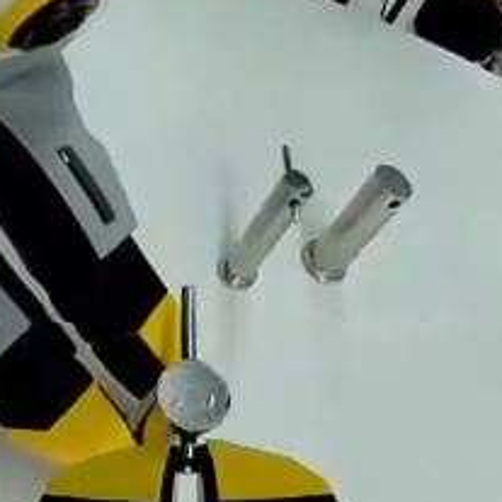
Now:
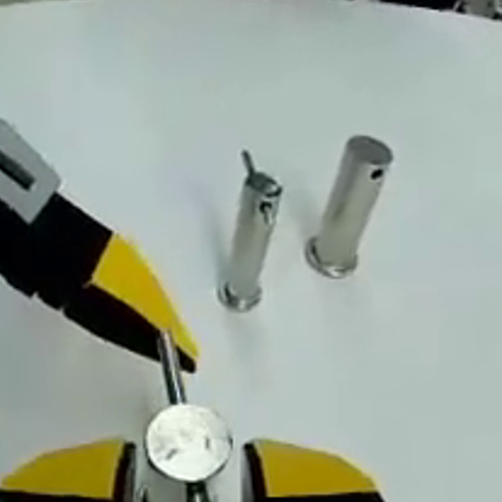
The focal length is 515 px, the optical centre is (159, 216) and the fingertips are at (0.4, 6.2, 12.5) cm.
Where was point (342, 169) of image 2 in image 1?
[364, 190]
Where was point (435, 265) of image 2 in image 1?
[413, 300]
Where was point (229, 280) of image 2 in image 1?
[231, 256]
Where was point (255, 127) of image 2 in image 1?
[295, 123]
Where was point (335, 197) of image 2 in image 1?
[349, 212]
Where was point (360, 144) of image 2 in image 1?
[387, 173]
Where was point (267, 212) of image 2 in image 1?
[295, 208]
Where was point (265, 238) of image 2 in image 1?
[281, 231]
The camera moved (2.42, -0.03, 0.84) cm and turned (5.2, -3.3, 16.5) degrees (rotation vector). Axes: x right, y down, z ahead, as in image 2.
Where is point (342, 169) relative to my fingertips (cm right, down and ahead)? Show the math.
Match in image 1: (364, 190)
Lens distortion: too large to triangulate
Depth ≈ 19.8 cm
Right of the camera ≈ 7.4 cm
Down from the camera ≈ -1.9 cm
From the fingertips = (right, down, depth) − fingertips = (7.4, -1.9, 19.8) − (0.4, 6.2, 12.5) = (7.0, -8.1, 7.3) cm
Between the fingers? no
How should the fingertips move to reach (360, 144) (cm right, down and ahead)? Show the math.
Match in image 1: (387, 173)
Lens distortion: too large to triangulate
Depth ≈ 19.2 cm
Right of the camera ≈ 8.0 cm
Down from the camera ≈ -2.9 cm
From the fingertips = (right, down, depth) − fingertips = (8.0, -2.9, 19.2) − (0.4, 6.2, 12.5) = (7.6, -9.1, 6.7) cm
Between the fingers? no
